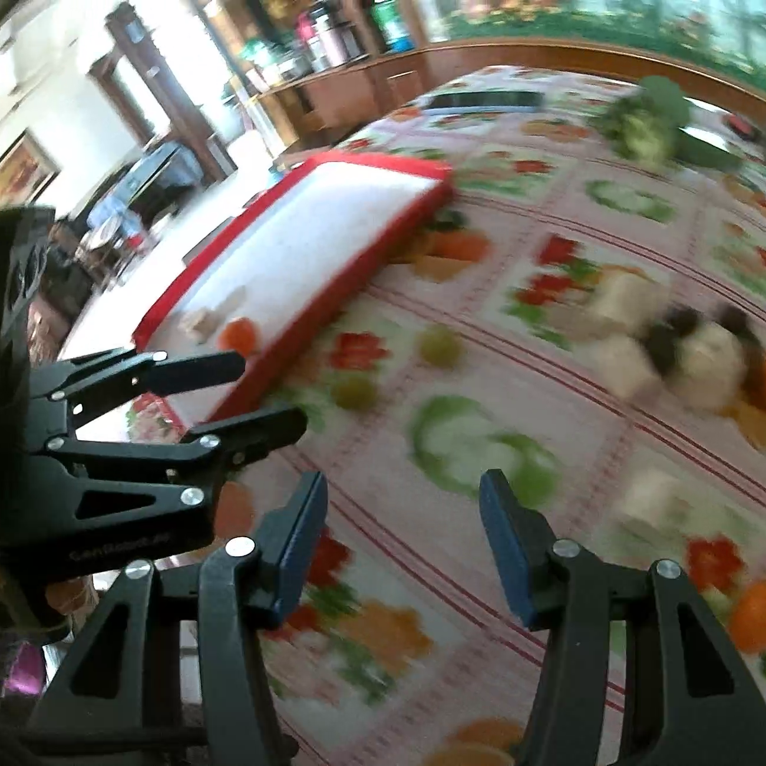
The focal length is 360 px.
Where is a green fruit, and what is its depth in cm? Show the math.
Pixel: (354, 389)
Edges: (330, 392), (377, 392)
Apparent size = 377 − 330 = 47 px
Physical size ≈ 2.8 cm
Depth = focal length × physical size ÷ apparent size = 360 × 2.8 ÷ 47 = 21.4 cm
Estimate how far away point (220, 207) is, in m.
2.420
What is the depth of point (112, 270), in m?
2.612
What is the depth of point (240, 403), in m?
0.209
